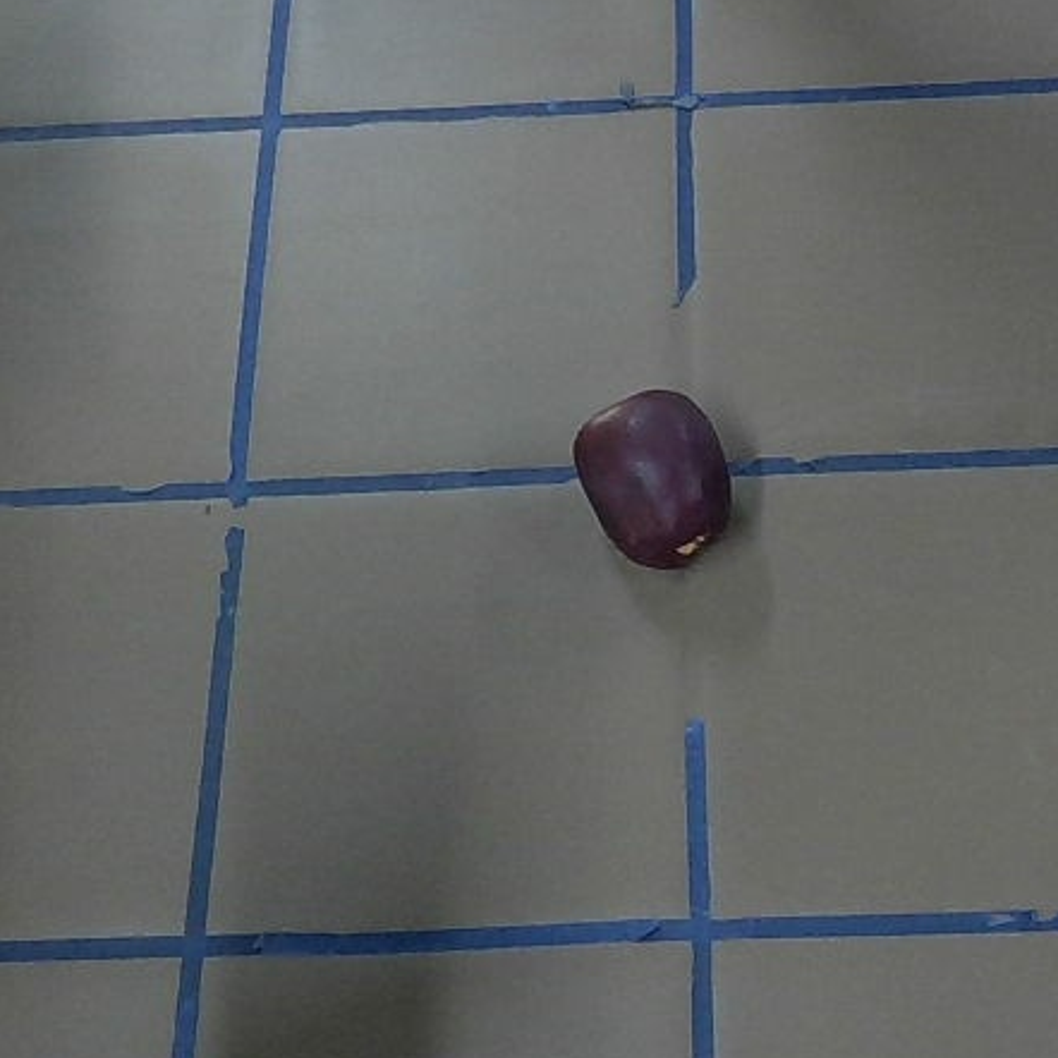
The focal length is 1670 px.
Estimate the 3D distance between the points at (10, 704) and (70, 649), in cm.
4.0
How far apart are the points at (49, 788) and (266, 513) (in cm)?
17.6
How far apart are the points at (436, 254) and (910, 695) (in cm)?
36.4
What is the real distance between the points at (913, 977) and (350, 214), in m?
0.519
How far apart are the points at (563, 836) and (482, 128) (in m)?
0.424
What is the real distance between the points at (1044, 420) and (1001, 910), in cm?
26.1
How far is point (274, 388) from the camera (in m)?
0.916
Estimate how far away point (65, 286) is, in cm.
95.4
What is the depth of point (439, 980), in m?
0.782
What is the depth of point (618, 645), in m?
0.847
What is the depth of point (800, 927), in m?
0.783
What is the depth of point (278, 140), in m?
0.988
